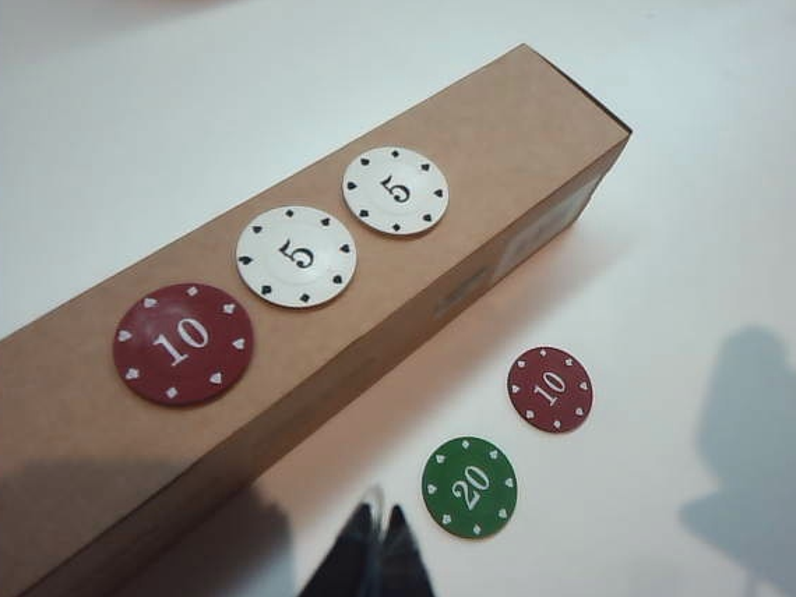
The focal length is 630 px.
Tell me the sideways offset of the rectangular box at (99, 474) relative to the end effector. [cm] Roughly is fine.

left by 8

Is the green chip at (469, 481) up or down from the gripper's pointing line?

down

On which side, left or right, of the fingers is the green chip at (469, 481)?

right

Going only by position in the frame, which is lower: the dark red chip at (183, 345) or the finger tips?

the finger tips

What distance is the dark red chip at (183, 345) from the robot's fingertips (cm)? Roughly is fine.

12

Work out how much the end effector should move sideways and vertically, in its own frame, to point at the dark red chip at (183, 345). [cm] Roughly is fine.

left by 7; down by 3

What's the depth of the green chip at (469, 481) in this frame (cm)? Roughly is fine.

25

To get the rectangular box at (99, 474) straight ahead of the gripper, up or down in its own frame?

down

